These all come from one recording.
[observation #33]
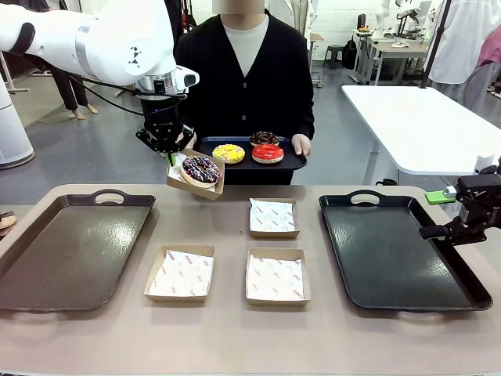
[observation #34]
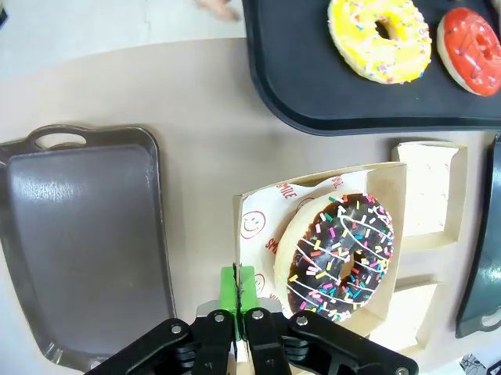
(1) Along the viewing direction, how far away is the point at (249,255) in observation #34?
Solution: 151 mm
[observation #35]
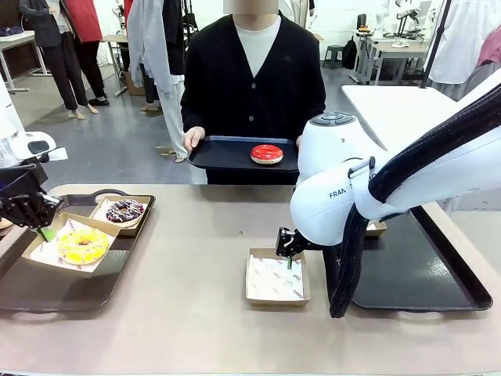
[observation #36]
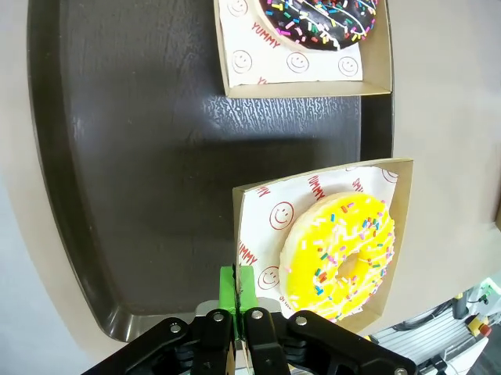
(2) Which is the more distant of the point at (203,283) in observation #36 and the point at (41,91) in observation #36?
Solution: the point at (203,283) in observation #36
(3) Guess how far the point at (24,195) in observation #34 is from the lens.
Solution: 320 mm
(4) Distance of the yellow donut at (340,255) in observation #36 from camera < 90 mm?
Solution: no
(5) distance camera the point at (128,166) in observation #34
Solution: 321 mm
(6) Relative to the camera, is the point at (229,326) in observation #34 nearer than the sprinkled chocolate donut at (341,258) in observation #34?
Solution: yes
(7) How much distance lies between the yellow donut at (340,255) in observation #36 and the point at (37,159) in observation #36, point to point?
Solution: 250 mm
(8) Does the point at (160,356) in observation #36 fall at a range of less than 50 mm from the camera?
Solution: no
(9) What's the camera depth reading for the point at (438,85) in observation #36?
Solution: 237 mm
